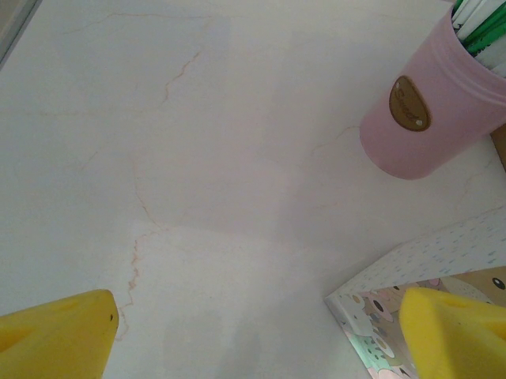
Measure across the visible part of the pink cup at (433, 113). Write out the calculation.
True size ≈ 9.3 cm
Endpoints: (401, 74), (463, 149)
Size in the image = √((463 - 401)² + (149 - 74)²) = 97 px
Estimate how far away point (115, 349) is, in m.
0.253
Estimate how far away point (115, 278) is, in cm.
27.4
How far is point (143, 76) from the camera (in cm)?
36.4
